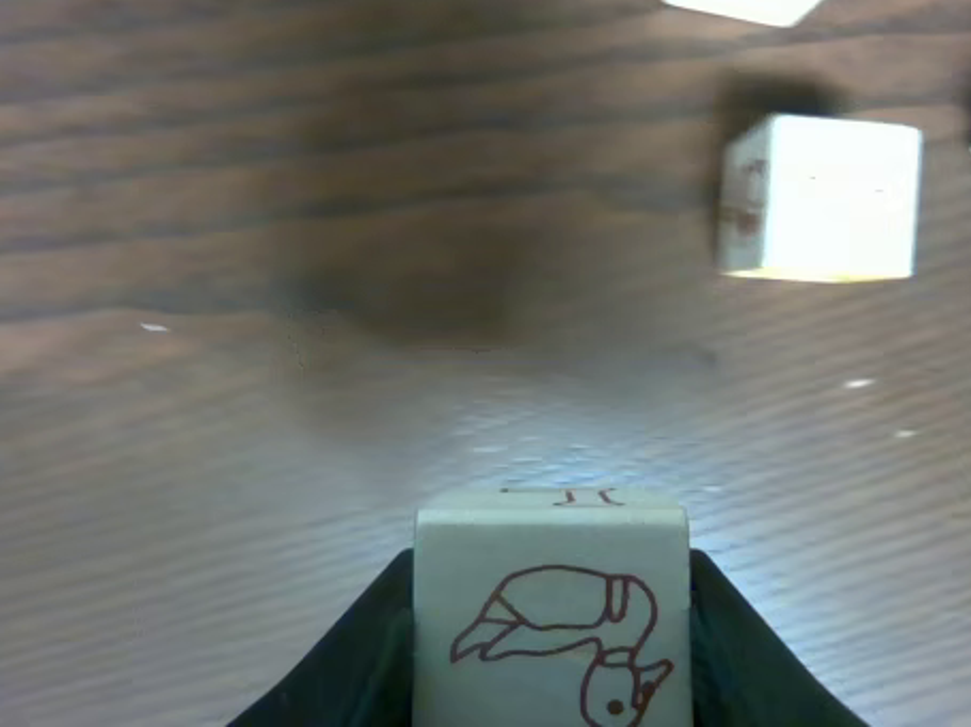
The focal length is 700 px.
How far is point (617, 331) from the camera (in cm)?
16.5
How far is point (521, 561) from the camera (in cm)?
7.7
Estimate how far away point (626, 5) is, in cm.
16.3
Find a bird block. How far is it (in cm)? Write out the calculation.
Location: (549, 566)
Edges: (415, 607), (688, 607)
Span in the image = 688 - 415 = 273 px
True span ≈ 3.0 cm
Distance = focal length · true span / span in the image = 700 · 3.0 / 273 = 7.7 cm
